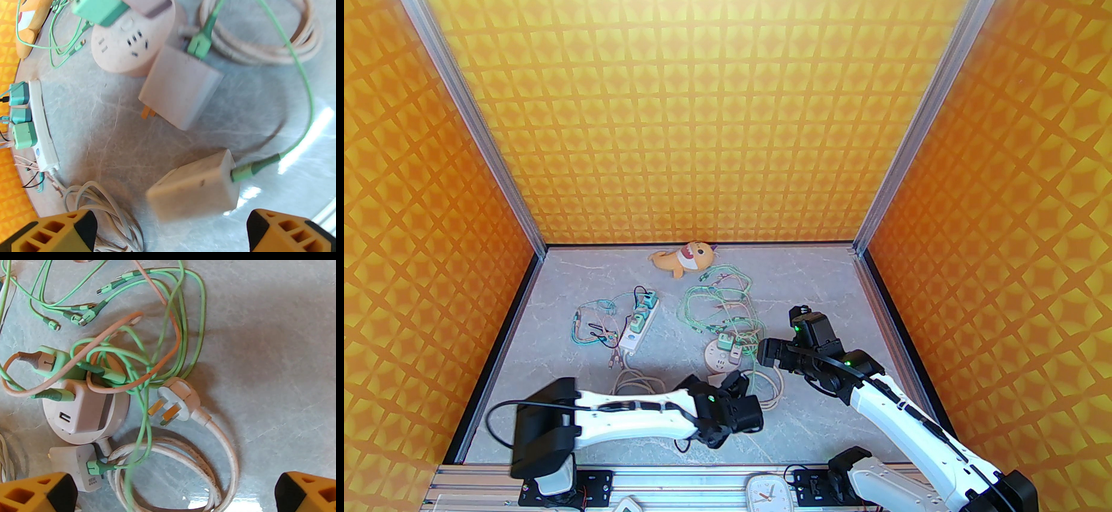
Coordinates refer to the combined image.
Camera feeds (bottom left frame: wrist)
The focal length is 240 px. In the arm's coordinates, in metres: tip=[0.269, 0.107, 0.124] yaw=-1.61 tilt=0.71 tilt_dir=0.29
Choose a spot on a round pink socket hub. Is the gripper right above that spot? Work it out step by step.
Round pink socket hub: pixel (119, 412)
Going straight down, the gripper lands at: (207, 442)
Error right in the picture ≈ -0.081 m
Error up in the picture ≈ 0.027 m
Picture right, in the arm's axes = (cos(yaw), sin(yaw)) = (cos(-1.61), sin(-1.61)) = (-0.039, -0.999)
Picture up, in the arm's axes = (-sin(yaw), cos(yaw)) = (0.999, -0.039)
Move = error right × picture right + error up × picture up = -0.081 × (-0.039, -0.999) + 0.027 × (0.999, -0.039) = (0.030, 0.080) m
New position = tip + move = (0.269, 0.107) + (0.030, 0.080) = (0.299, 0.187) m
Length of the move = √(0.030² + 0.080²) = 0.085 m
Lined up (within 0.02 m)? 0.085 ≥ 0.02, so no
